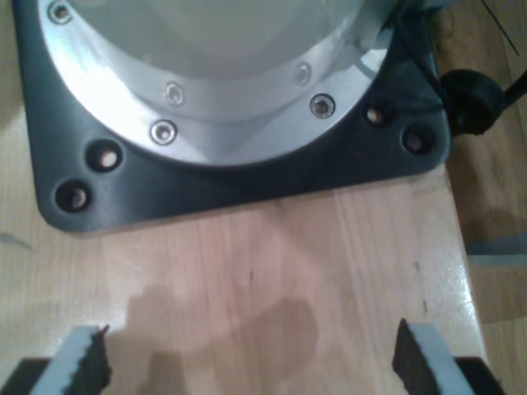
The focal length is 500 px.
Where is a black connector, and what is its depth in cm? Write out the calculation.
Pixel: (473, 99)
Endpoints: (483, 74), (483, 133)
Span in pixels = 133 − 74 = 59 px
True span ≈ 2.2 cm
Distance = focal length × true span / span in pixels = 500 × 2.2 / 59 = 18.6 cm
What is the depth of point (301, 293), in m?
0.182
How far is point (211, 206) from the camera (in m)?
0.179
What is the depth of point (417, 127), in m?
0.187
